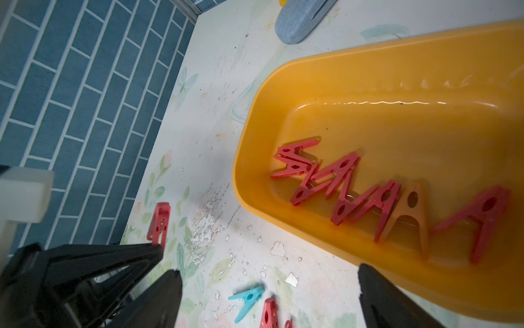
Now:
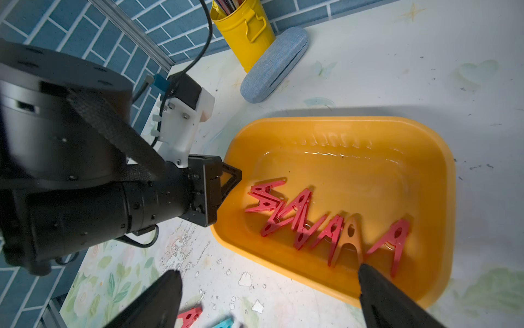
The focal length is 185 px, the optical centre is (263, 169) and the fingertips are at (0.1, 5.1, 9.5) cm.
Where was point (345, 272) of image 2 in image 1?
[398, 251]
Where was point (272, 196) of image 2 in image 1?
[302, 159]
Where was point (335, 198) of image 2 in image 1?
[388, 159]
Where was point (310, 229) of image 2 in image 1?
[354, 201]
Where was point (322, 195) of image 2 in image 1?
[370, 157]
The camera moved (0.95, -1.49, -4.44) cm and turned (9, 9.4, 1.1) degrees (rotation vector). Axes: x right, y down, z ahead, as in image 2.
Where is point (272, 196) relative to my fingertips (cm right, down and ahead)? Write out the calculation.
Match in image 1: (302, 159)
Lens distortion: small
Corrected for the turn = (302, 159) rotated by (-9, -9.4, -1.1) degrees = (271, 188)
Disparity in y = 188 − 196 = -8 px, too small to triangulate
Depth by eye ≈ 27.9 cm
Right of the camera ≈ 1.3 cm
Down from the camera ≈ 3.9 cm
Offset = (right, down, depth) − fingertips = (1.3, 3.9, 27.9) − (0.1, 5.1, 9.5) = (1.2, -1.2, 18.4) cm
Would the fingertips close on that exact spot? no
